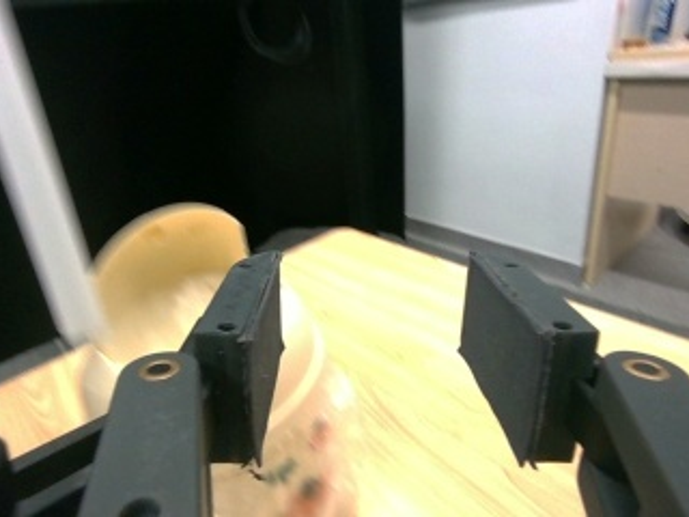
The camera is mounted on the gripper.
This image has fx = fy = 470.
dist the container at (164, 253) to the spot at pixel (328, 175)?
1.4 m

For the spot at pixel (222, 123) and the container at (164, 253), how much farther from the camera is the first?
1.1 m

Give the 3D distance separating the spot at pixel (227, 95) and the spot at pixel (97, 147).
0.4 m

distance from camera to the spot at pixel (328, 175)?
1.6 m

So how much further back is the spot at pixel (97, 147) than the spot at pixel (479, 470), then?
0.9 m

